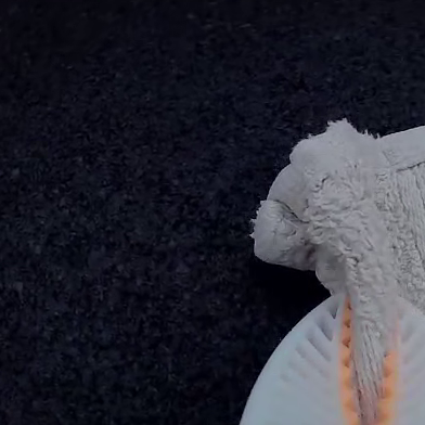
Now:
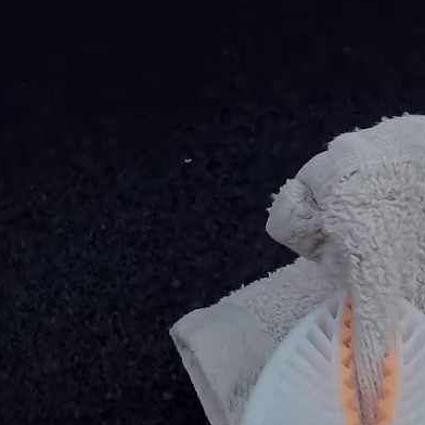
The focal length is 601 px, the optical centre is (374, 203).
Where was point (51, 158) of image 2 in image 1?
out of view
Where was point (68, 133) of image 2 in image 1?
out of view
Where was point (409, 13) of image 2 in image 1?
out of view
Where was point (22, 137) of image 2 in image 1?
out of view
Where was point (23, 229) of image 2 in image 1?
out of view
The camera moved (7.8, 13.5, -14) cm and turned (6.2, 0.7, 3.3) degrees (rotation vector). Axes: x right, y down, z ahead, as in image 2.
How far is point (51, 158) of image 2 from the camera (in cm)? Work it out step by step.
Same point in image 1: out of view, so can't triangulate
Estimated depth ≈ 19.5 cm
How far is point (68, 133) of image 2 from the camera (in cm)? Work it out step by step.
Same point in image 1: out of view, so can't triangulate
Estimated depth ≈ 20.2 cm
